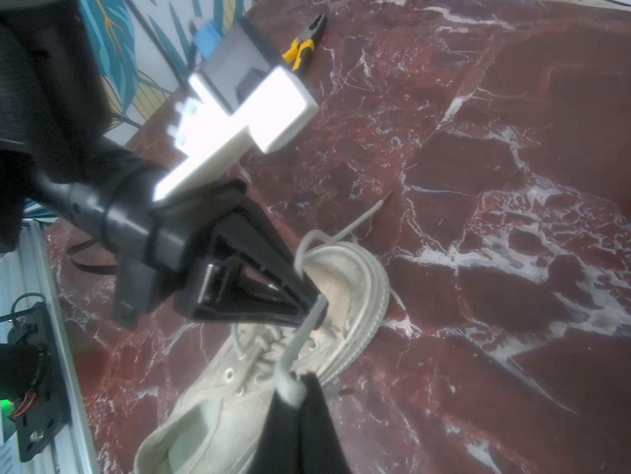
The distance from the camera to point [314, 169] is 13.2 inches.
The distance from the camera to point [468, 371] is 8.7 inches.
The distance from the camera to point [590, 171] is 9.8 inches.
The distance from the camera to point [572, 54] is 11.4 inches.
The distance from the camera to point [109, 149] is 6.0 inches.
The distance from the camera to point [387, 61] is 14.3 inches.
